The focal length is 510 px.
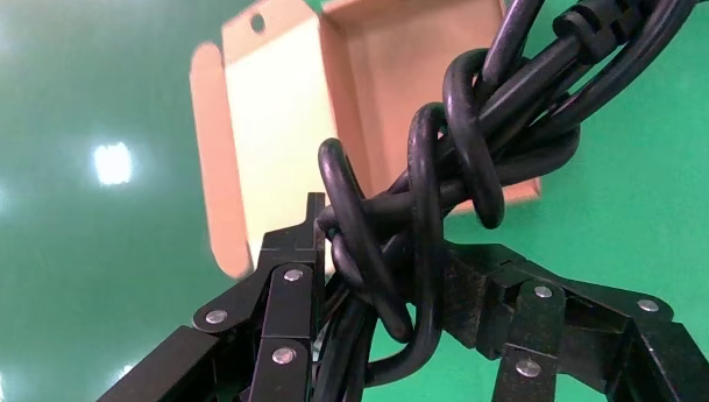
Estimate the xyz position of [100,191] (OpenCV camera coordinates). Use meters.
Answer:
(-0.367, -0.014, 0.706)

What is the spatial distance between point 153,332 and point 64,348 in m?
0.180

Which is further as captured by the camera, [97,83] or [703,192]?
[97,83]

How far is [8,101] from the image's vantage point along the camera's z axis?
784 millimetres

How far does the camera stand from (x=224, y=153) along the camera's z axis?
2.043 ft

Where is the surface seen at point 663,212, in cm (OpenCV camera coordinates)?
(27.4, 1.1, 46.8)

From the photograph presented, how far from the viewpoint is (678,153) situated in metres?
0.466

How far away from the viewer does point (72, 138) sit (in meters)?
0.729

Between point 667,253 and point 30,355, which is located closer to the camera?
point 667,253

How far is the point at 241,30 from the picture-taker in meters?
0.601

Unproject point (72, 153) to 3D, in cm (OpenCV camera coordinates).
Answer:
(-42.2, -7.2, 72.9)

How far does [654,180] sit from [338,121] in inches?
11.82

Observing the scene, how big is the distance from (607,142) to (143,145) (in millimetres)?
561

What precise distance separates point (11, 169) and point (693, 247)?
0.915 metres

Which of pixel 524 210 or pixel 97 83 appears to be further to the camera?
pixel 97 83

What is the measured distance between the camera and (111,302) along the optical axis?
69.5 centimetres

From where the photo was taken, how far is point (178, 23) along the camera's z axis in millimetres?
662

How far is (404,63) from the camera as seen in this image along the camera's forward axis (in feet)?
1.803

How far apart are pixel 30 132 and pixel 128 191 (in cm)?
23.0

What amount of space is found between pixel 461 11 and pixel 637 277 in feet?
1.010

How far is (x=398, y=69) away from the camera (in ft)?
1.809
